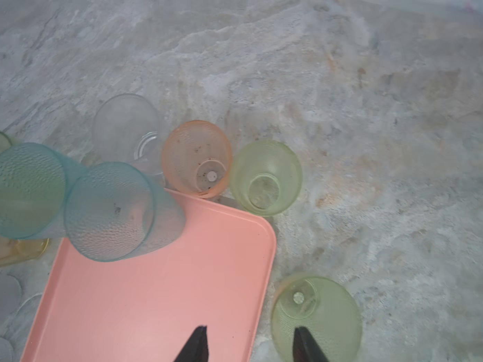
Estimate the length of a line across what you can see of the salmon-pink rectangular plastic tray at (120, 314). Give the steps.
Physical size ≈ 27.1 cm
Opposite edges: (44, 292), (252, 342)
Size in pixels = √((252 - 44)² + (342 - 292)²) = 214 px
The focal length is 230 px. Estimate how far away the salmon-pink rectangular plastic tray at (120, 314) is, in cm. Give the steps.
Distance from the camera = focal length × physical size / size in pixels = 230 × 27.1 / 214 = 29.1 cm
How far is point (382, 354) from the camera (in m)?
0.282
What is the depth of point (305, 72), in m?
0.331
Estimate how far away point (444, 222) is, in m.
0.298
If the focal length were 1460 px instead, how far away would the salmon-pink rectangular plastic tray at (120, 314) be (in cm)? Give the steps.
Distance from the camera = focal length × physical size / size in pixels = 1460 × 27.1 / 214 = 184.9 cm
